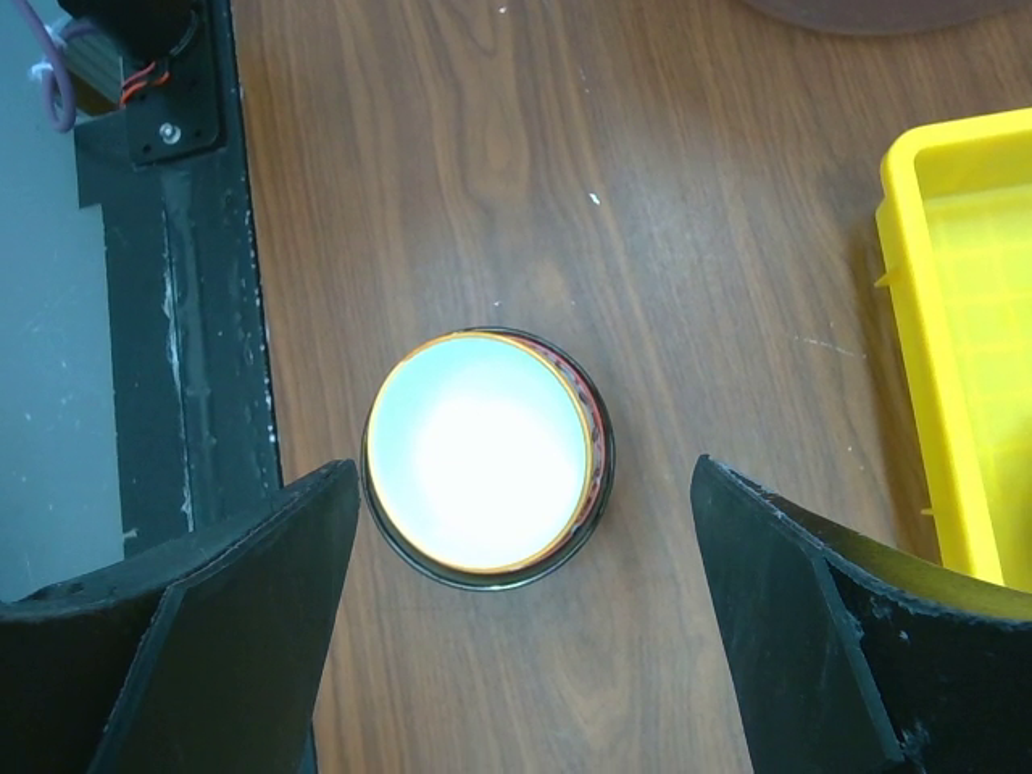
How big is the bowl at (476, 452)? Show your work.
Physical size ≈ 12.2 cm
Edges: (487, 329), (487, 589)
Size in pixels = 589 - 329 = 260 px
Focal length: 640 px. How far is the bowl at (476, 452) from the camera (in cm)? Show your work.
Distance from the camera = focal length × physical size / size in pixels = 640 × 12.2 / 260 = 30.0 cm
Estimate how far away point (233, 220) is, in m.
0.43
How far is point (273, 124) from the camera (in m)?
0.44
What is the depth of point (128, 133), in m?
0.45
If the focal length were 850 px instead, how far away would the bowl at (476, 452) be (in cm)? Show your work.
Distance from the camera = focal length × physical size / size in pixels = 850 × 12.2 / 260 = 39.9 cm
